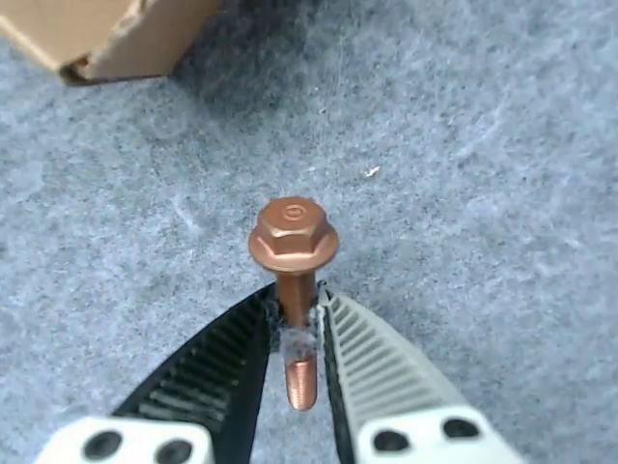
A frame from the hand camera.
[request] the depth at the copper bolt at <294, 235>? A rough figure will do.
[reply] The photo places the copper bolt at <294, 235> at a depth of 0.10 meters.
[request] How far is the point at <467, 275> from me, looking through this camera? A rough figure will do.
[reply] From where the picture was taken, the point at <467, 275> is about 0.14 meters away.
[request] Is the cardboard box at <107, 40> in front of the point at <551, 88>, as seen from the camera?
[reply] yes
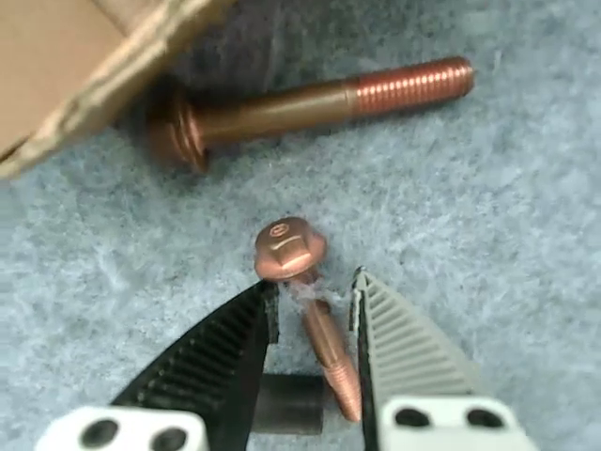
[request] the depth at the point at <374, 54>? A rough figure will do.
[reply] The photo places the point at <374, 54> at a depth of 0.10 meters.
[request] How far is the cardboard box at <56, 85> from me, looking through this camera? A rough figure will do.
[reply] From where the picture was taken, the cardboard box at <56, 85> is about 0.08 meters away.
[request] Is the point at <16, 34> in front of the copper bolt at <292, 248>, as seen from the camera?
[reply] yes
